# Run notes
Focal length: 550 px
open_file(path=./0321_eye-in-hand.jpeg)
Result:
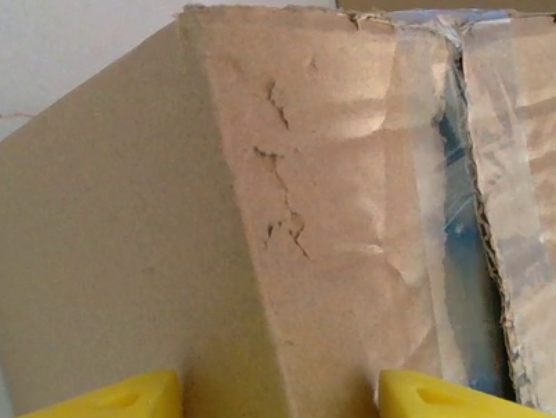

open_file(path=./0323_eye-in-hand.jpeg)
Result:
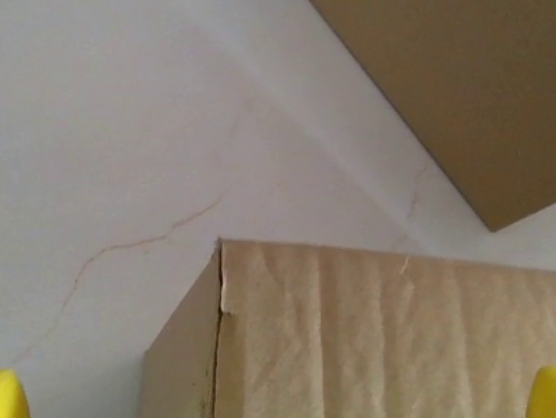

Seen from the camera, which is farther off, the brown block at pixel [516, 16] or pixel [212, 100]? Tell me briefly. Looks like pixel [212, 100].
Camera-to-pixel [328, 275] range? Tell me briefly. The camera is 10.9 centimeters from pixel [328, 275].
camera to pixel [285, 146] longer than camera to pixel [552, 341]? Yes.
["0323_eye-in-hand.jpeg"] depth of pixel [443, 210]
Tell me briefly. Around 33.1 centimeters.
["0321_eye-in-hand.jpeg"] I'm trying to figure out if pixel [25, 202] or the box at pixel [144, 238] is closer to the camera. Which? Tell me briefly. The box at pixel [144, 238].
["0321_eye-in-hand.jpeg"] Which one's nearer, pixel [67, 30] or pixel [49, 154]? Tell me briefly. The closer one is pixel [49, 154].
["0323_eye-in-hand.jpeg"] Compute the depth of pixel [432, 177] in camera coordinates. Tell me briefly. The depth is 33.8 centimeters.
